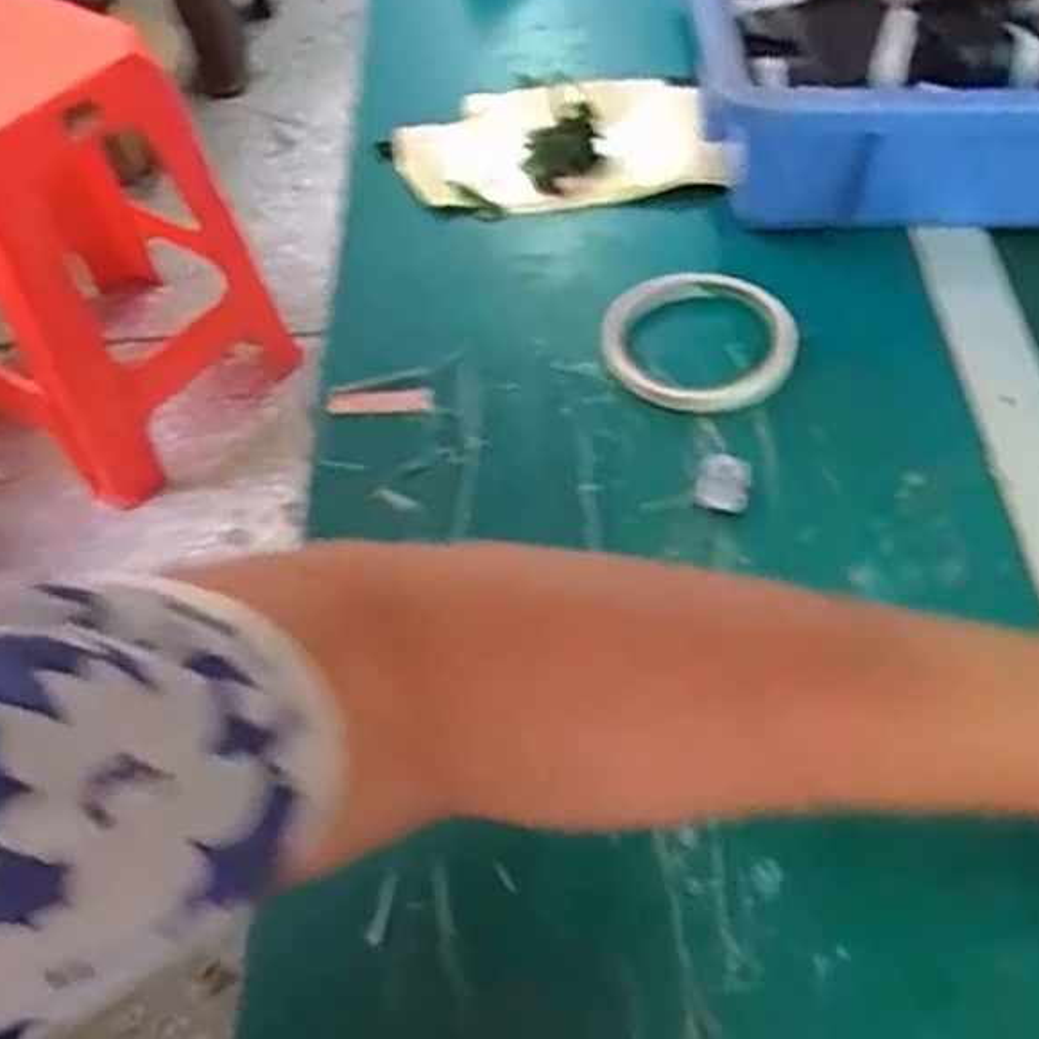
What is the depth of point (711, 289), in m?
0.52
